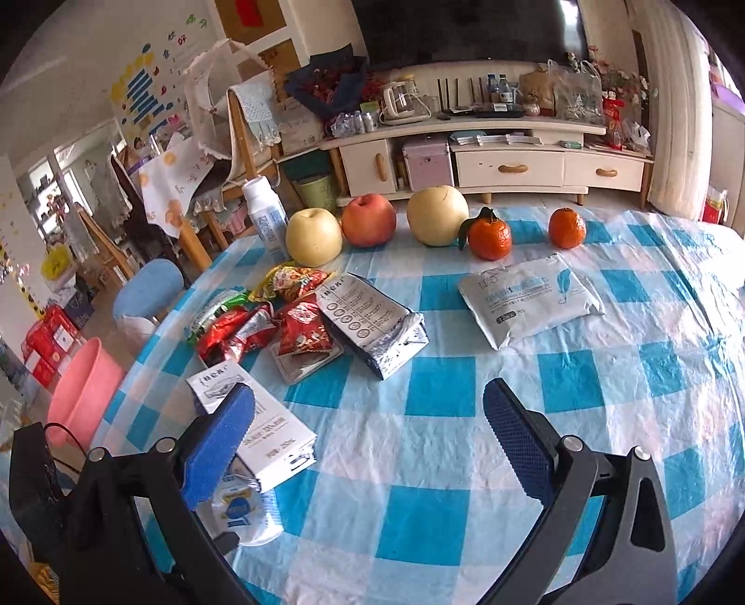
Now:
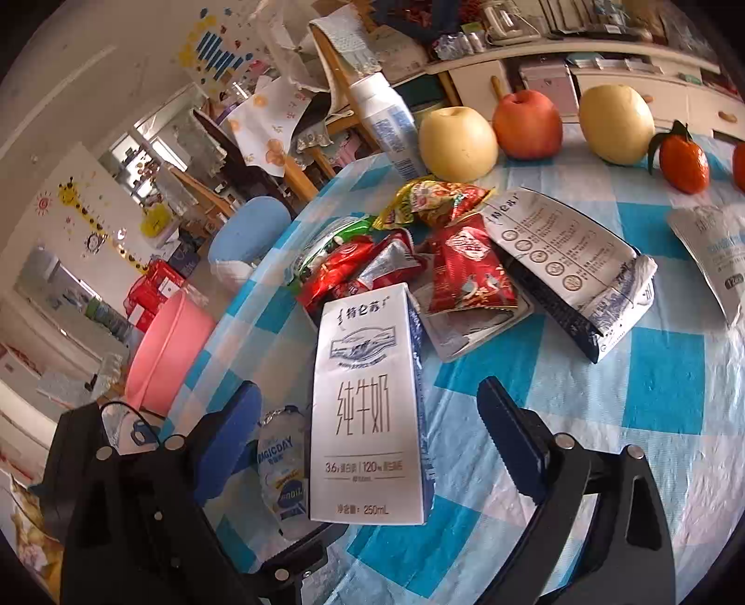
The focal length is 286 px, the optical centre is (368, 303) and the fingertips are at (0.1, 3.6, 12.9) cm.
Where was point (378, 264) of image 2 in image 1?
[249, 326]
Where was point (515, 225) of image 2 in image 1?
[337, 300]
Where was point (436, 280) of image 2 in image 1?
[282, 336]
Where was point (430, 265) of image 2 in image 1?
[280, 327]
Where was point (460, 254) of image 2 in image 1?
[295, 320]
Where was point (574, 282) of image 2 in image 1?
[364, 333]
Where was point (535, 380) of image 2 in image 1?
[345, 392]
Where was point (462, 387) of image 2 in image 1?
[301, 400]
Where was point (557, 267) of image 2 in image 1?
[356, 325]
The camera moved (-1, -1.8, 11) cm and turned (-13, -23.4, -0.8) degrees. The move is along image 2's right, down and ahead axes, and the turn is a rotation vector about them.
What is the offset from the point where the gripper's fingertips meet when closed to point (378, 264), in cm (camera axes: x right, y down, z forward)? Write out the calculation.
Match in image 1: (249, 326)
Lens distortion: small
With the camera's turn undone = (249, 326) rotated by (13, 23.4, 0.8) degrees = (372, 260)
Shift in x = 372 − 378 = -6 px, too small to triangulate
Depth by eye ≈ 20.2 cm
Right of the camera = (x − centre x) × depth ÷ focal length = (378 − 368) × 20.2 ÷ 286 = 0.7 cm
Down from the camera = (y − centre y) × depth ÷ focal length = (264 − 303) × 20.2 ÷ 286 = -2.8 cm
Offset = (right, down, depth) − fingertips = (0.7, -2.8, 20.2) − (0.1, 3.6, 12.9) = (0.6, -6.4, 7.3) cm
Is that point where the fingertips would close? no
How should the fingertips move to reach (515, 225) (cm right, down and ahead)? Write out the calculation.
Match in image 1: (337, 300)
Lens distortion: too large to triangulate
Depth by eye ≈ 16.4 cm
Right of the camera ≈ 9.6 cm
Down from the camera ≈ -5.1 cm
Offset = (right, down, depth) − fingertips = (9.6, -5.1, 16.4) − (0.1, 3.6, 12.9) = (9.5, -8.7, 3.5) cm
Is that point where the fingertips would close? no
